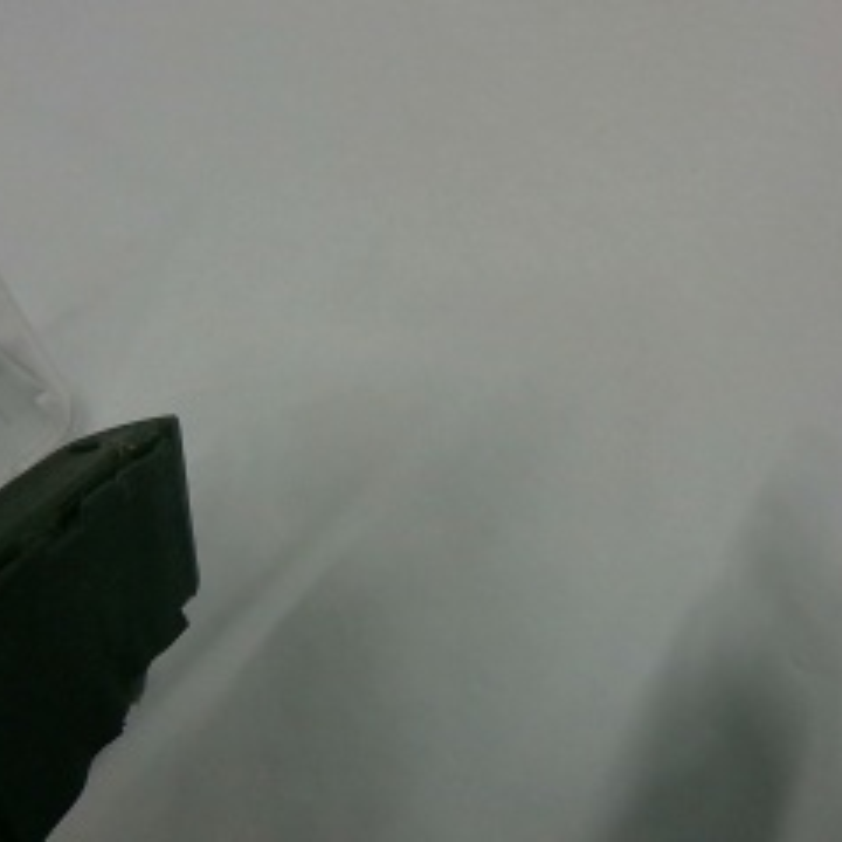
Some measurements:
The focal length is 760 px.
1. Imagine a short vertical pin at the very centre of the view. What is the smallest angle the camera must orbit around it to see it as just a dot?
32 degrees
